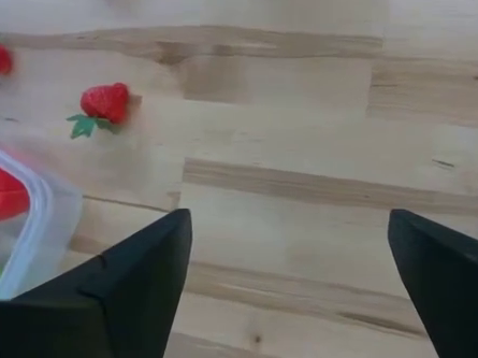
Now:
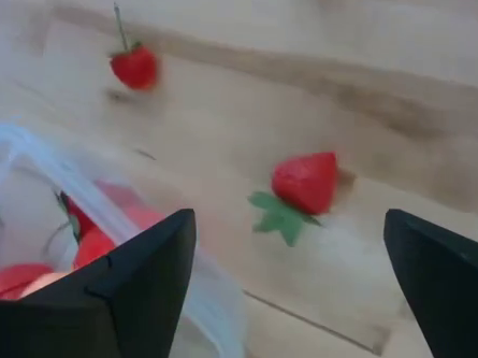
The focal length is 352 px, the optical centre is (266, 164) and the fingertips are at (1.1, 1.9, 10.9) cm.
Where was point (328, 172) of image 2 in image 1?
[117, 93]
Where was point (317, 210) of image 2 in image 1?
[113, 119]
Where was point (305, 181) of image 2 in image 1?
[101, 100]
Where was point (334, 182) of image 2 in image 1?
[126, 102]
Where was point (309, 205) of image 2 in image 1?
[107, 116]
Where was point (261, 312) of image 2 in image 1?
[96, 208]
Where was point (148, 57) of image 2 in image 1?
[2, 49]
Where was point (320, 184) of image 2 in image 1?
[113, 101]
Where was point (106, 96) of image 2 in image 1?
out of view
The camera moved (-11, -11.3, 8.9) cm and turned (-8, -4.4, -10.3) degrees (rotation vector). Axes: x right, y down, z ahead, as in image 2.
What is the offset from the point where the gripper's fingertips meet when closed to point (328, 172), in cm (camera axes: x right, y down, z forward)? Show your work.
Match in image 1: (117, 93)
Lens distortion: small
With the camera's turn undone = (117, 93) rotated by (8, 4.4, 10.3) degrees = (162, 19)
Disparity in x = 162 - 328 = -166 px
Pixels from centre = 162 - 266 = -104 px
Depth = (focal length · move right - pixels from centre · move ahead) / disparity = (352 · (-11) - (-104) · 8.9) / (-166) = (-3872 - (-925.6)) / (-166) = -2946.4 / (-166) = 17.7 cm
Right of the camera = (x - centre x) · depth / focal length = (328 - 266) · 17.7 / 352 = 3.1 cm
Down from the camera = (y - centre y) · depth / focal length = (172 - 164) · 17.7 / 352 = 0.4 cm
From the fingertips = (right, down, depth) - fingertips = (3.1, 0.4, 17.7) - (1.1, 1.9, 10.9) = (2.0, -1.5, 6.8) cm
Would the fingertips close on that exact spot? no
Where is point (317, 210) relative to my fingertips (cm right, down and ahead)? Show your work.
Match in image 1: (113, 119)
Lens distortion: small
With the camera's turn undone = (113, 119) rotated by (8, 4.4, 10.3) degrees = (154, 45)
Disparity in y = 45 - 210 = -165 px
Pixels from centre = 45 - 164 = -119 px
Depth = (focal length · move down - pixels from centre · move ahead) / disparity = (352 · (-11.3) - (-119) · 8.9) / (-165) = (-3977.6 - (-1059.1)) / (-165) = -2918.5 / (-165) = 17.7 cm
Right of the camera = (x - centre x) · depth / focal length = (317 - 266) · 17.7 / 352 = 2.6 cm
Down from the camera = (y - centre y) · depth / focal length = (210 - 164) · 17.7 / 352 = 2.3 cm
From the fingertips = (right, down, depth) - fingertips = (2.6, 2.3, 17.7) - (1.1, 1.9, 10.9) = (1.5, 0.4, 6.8) cm
Would the fingertips close on that exact spot? no
